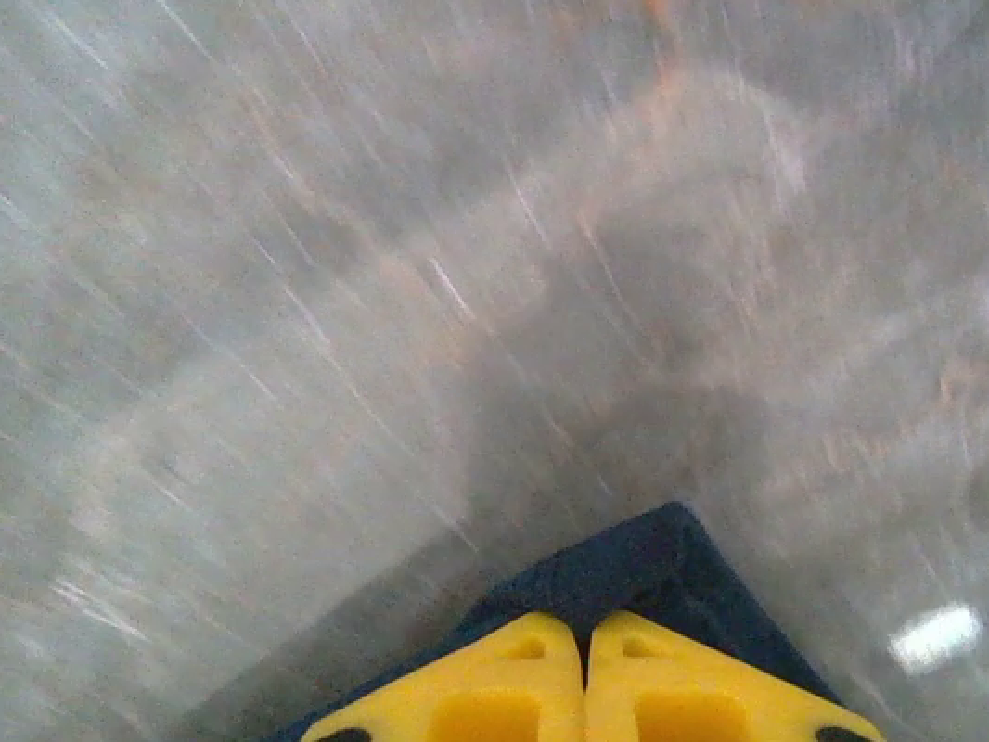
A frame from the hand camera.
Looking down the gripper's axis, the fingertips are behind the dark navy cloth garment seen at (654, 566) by 2.4 centimetres.
